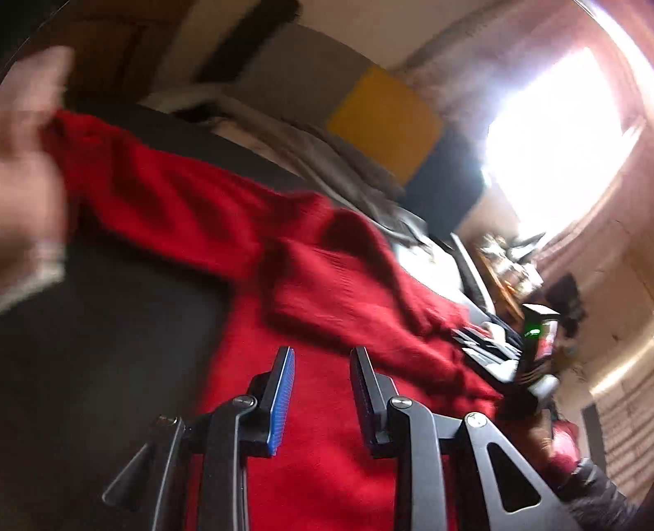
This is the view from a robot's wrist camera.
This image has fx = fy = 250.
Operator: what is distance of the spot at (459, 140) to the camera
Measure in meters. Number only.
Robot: 0.895
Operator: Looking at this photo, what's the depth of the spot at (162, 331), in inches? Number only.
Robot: 5.3
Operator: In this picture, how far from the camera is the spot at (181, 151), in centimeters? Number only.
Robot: 27.5
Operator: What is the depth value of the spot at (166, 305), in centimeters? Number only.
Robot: 14.8
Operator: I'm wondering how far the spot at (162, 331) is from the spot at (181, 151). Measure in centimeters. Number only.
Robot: 25.7
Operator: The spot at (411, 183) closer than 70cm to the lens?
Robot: No
